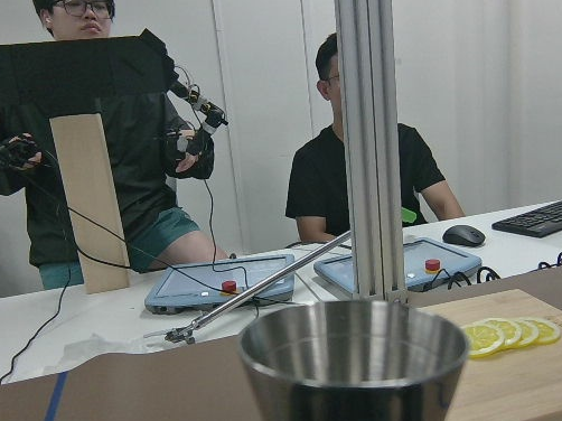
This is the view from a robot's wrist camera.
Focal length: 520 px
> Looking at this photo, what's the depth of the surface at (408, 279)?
3.2 ft
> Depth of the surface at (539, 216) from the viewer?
4.5 ft
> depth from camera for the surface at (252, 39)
8.1 ft
